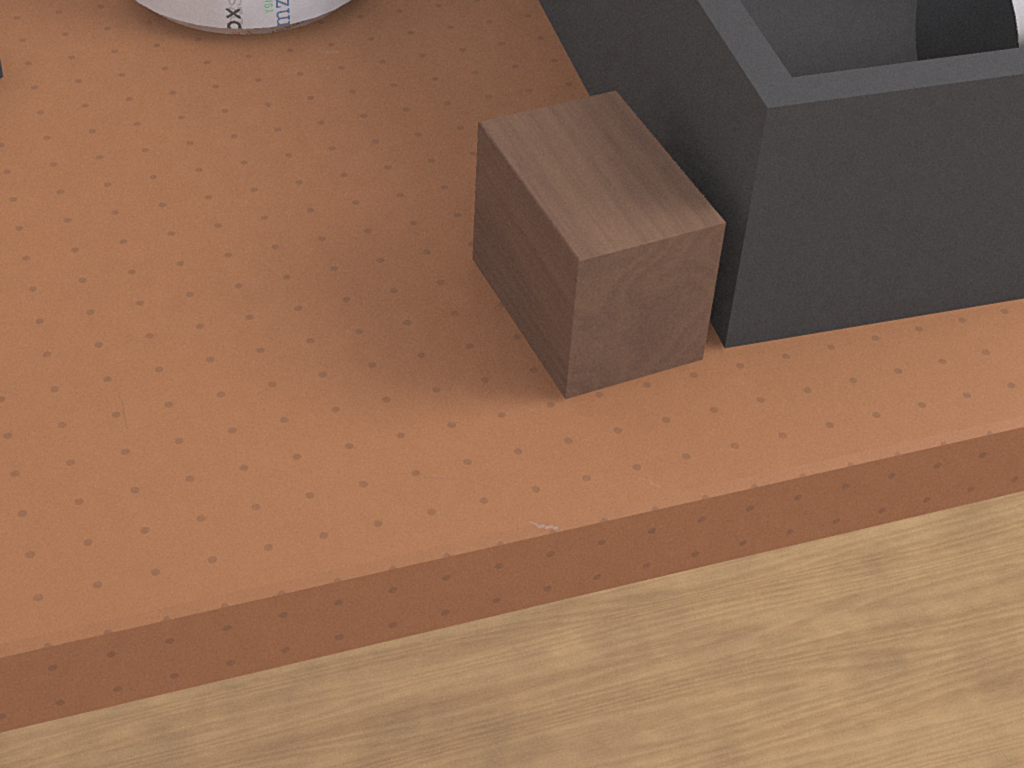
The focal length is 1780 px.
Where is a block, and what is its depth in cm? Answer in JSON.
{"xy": [594, 242], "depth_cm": 41.5}
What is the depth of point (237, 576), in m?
0.397
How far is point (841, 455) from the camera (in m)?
0.433
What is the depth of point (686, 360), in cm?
45.2
